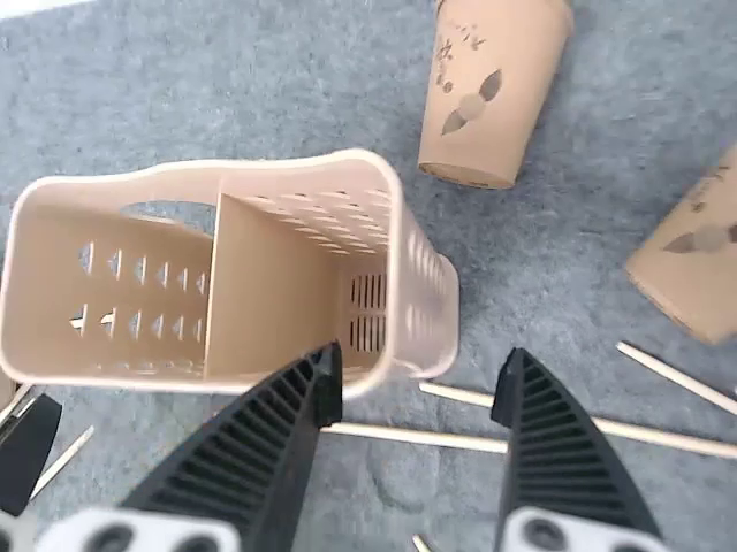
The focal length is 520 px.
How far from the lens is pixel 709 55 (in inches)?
10.93

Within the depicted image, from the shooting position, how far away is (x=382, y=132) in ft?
1.11

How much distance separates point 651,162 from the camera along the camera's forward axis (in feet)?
0.92

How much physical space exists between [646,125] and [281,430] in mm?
273

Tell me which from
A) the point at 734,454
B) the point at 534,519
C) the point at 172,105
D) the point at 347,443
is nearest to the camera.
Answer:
the point at 534,519

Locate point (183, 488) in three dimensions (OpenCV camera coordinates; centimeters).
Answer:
(-2.9, 3.5, 8.4)

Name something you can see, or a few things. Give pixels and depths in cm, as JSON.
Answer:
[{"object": "chopstick", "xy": [403, 435], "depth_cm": 30.7}]

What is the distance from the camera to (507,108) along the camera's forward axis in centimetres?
26.7

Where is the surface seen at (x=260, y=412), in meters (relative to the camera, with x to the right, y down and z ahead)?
(-0.020, 0.028, 0.103)

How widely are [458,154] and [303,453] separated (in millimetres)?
204

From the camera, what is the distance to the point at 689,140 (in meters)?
0.28

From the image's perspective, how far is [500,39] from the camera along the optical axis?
26.0 centimetres

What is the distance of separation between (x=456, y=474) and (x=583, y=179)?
0.18m

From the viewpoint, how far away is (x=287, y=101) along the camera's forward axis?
0.37 m

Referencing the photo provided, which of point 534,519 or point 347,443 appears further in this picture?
point 347,443

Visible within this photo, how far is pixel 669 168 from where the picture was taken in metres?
0.28

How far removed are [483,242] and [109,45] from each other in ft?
1.13
